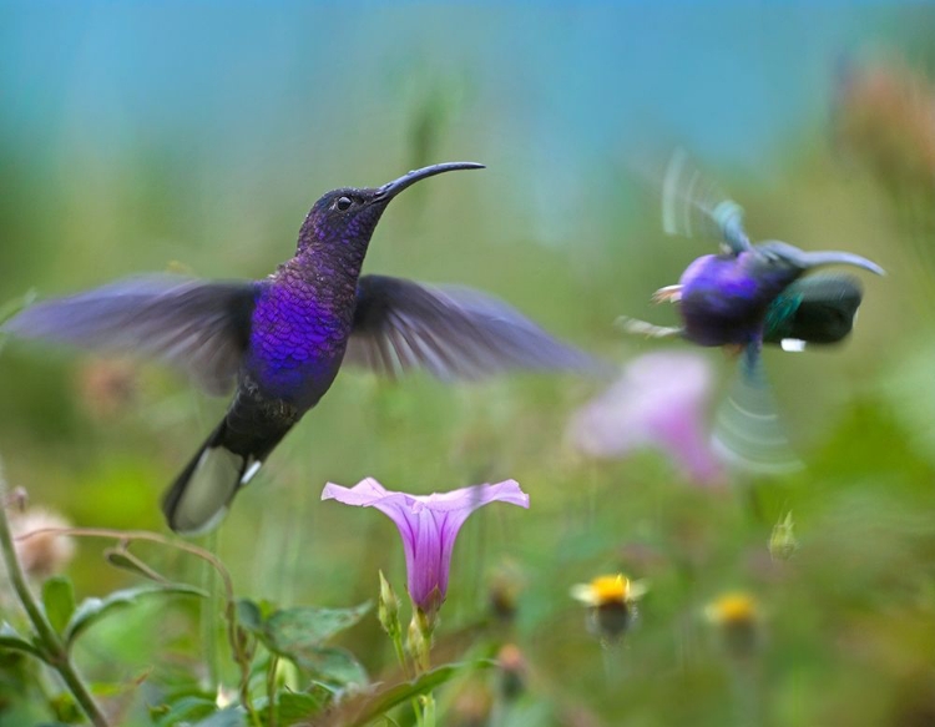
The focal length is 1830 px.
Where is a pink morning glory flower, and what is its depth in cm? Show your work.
Position in the image: (426, 528)
Endpoints: (322, 498), (526, 505)
Span in pixels = sqrt((526 - 322)^2 + (505 - 498)^2) = 204 px
Physical span: about 6.8 cm
Depth = focal length * physical span / span in pixels = 1830 * 6.8 / 204 = 61.0 cm
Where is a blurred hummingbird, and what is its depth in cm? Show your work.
Position in the image: (748, 306)
Endpoints: (681, 151), (791, 463)
Span in pixels = sqrt((791 - 681)^2 + (463 - 151)^2) = 331 px
Physical span: about 10.2 cm
Depth = focal length * physical span / span in pixels = 1830 * 10.2 / 331 = 56.4 cm
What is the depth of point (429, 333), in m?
0.614
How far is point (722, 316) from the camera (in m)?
0.564
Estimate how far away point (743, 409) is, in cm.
56.7
